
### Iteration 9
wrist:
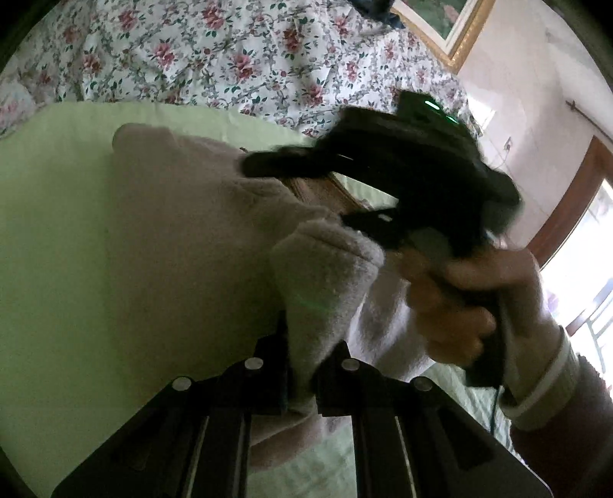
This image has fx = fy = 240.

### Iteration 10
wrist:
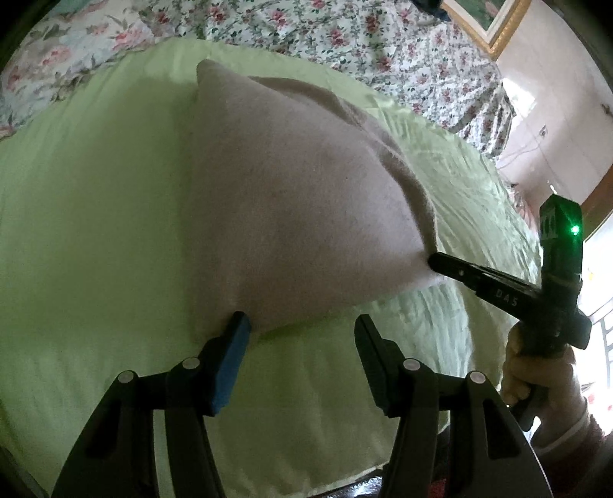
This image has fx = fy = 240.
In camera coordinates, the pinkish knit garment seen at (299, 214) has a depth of 0.149 meters.
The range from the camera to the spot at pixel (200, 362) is 0.074 meters.
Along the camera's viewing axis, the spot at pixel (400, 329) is 0.181 meters out.
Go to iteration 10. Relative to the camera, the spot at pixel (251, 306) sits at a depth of 0.129 meters.
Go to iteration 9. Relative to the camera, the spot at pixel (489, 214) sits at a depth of 0.083 meters.
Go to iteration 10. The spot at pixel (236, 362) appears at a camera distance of 0.090 meters.
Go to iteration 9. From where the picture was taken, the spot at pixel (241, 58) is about 0.314 meters away.
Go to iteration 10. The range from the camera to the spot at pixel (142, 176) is 0.157 meters.
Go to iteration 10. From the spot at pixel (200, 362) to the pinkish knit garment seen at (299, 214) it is 0.105 meters.
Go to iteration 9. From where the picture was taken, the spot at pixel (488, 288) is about 0.091 meters away.
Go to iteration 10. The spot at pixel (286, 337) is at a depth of 0.143 meters.
